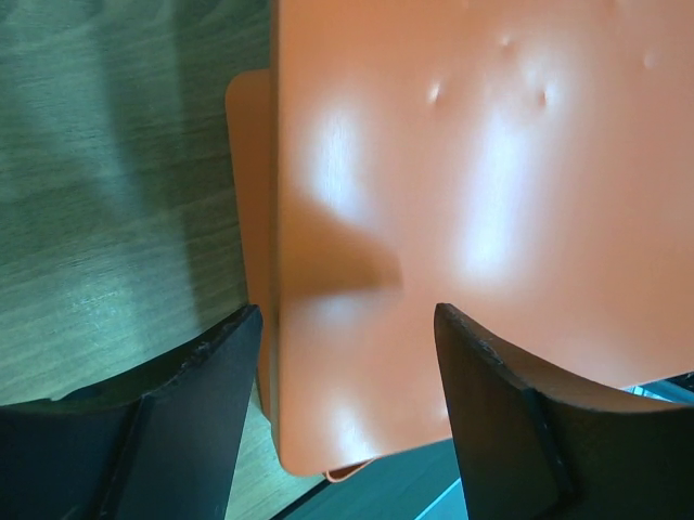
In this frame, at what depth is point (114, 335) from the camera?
0.610 ft

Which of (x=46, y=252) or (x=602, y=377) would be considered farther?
(x=602, y=377)

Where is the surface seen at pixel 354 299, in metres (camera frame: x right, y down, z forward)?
(0.001, 0.013, 0.153)

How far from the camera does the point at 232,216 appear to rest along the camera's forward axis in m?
0.206

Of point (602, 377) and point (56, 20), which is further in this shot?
point (602, 377)

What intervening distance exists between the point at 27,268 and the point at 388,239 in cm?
13.7

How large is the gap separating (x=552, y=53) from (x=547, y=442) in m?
0.141

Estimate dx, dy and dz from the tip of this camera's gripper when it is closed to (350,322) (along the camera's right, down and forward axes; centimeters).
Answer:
(0.2, 0.4, 0.6)

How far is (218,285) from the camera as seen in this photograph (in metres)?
0.212

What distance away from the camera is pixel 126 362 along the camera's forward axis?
0.632ft

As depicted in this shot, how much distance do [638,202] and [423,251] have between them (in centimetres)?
10.6

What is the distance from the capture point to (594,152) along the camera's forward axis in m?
0.170

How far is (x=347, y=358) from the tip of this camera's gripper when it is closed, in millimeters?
21

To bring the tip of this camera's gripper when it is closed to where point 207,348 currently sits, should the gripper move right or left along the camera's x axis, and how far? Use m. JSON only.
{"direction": "left", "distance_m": 0.032}

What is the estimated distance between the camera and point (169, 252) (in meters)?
0.192

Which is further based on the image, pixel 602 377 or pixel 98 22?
pixel 602 377

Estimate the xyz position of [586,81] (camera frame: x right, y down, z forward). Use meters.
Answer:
(0.089, -0.069, 0.159)

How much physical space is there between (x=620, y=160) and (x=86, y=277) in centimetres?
22.7

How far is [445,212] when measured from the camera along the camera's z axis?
0.510ft

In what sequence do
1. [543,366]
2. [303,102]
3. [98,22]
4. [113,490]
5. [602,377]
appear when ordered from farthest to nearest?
[602,377] → [98,22] → [303,102] → [543,366] → [113,490]

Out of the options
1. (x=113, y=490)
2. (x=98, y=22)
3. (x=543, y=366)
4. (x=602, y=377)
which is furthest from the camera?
(x=602, y=377)

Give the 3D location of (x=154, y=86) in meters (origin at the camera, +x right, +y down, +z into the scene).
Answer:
(-0.079, -0.072, 0.170)

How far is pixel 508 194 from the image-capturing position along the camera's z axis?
162 mm

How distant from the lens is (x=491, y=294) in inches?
6.76

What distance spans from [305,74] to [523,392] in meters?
0.105

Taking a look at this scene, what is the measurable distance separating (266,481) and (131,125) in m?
0.224

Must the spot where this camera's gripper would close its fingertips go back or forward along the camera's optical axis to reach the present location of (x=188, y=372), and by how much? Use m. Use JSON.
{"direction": "back", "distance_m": 0.063}
